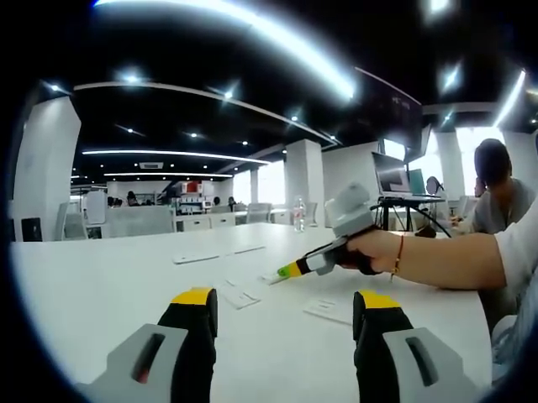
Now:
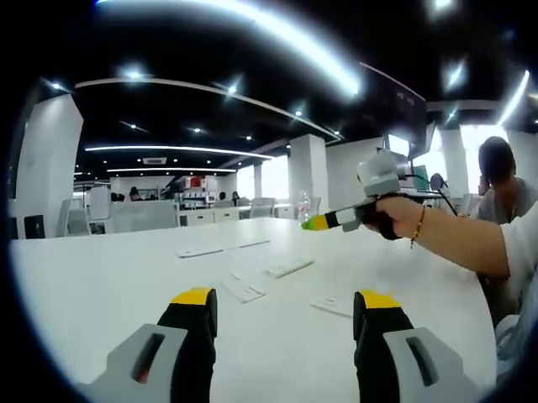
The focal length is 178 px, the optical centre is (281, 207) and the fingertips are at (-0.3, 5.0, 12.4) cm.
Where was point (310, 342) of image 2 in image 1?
[305, 347]
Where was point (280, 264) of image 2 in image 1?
[275, 270]
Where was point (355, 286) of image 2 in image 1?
[348, 292]
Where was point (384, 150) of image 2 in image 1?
[379, 155]
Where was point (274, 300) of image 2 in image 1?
[269, 307]
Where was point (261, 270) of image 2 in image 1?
[256, 277]
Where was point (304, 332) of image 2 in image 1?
[298, 337]
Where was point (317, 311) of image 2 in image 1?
[311, 317]
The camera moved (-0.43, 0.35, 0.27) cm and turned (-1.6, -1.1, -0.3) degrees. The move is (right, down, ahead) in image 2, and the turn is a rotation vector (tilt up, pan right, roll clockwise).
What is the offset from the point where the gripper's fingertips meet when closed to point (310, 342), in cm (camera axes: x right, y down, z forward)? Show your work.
Same point in image 1: (305, 347)
Lens distortion: too large to triangulate
Depth by eye ≈ 13.2 cm
Right of the camera ≈ 2.8 cm
Down from the camera ≈ 12.8 cm
From the fingertips = (right, down, depth) - fingertips = (2.8, 12.8, 13.2) - (-0.3, 5.0, 12.4) = (3.1, 7.8, 0.8) cm
Is that point where the fingertips would close? no
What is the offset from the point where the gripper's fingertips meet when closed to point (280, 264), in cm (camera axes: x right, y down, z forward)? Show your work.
Same point in image 1: (275, 270)
Lens distortion: small
Corrected for the turn = (275, 270) rotated by (1.6, 1.1, 0.3) degrees = (278, 264)
Disparity in x = 278 - 280 = -2 px, too small to triangulate
Depth by eye ≈ 35.8 cm
Right of the camera ≈ -0.3 cm
Down from the camera ≈ 11.7 cm
From the fingertips = (right, down, depth) - fingertips = (-0.3, 11.7, 35.8) - (-0.3, 5.0, 12.4) = (0.0, 6.7, 23.4) cm
Is that point where the fingertips would close? no
